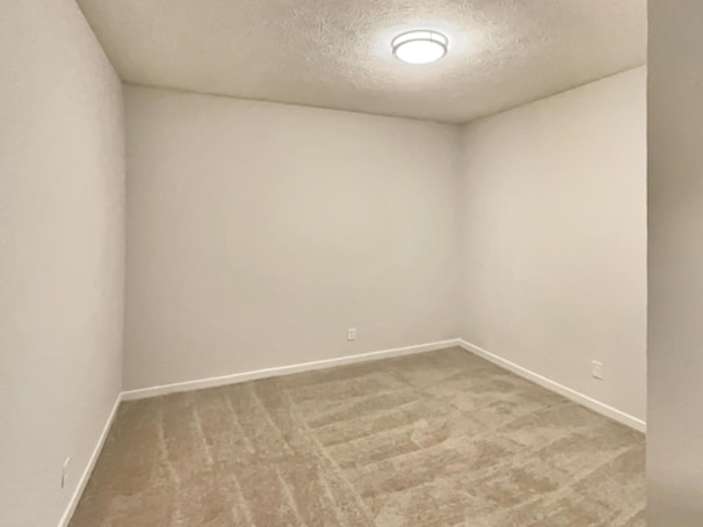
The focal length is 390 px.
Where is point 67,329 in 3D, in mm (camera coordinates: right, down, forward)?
(-1272, 295, 1869)

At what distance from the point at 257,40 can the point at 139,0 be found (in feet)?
1.92

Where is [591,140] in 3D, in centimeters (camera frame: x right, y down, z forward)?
(180, -92, 283)

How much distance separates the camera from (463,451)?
93.3 inches

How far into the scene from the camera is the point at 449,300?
435 centimetres

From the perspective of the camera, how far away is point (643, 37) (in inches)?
83.0

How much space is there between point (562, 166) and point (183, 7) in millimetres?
2800

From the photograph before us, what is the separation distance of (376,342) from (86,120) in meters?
2.96

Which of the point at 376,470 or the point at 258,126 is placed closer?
the point at 376,470

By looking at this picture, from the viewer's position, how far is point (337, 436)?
260 cm

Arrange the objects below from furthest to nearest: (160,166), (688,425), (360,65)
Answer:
(160,166) > (360,65) > (688,425)

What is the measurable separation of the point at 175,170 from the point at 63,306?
5.65ft

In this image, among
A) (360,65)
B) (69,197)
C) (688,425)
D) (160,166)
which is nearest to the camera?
(688,425)

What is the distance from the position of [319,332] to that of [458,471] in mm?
1907

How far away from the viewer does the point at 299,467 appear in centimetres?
227

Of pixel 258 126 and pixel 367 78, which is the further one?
pixel 258 126

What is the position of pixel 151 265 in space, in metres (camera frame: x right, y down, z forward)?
(-1.58, 0.01, 3.24)

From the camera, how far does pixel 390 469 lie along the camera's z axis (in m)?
2.23

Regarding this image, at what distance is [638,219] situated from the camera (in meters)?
2.53

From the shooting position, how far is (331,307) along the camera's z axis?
382cm

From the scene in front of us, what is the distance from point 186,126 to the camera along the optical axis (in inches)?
128

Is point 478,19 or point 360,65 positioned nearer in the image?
point 478,19

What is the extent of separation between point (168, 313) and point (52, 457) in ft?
5.51
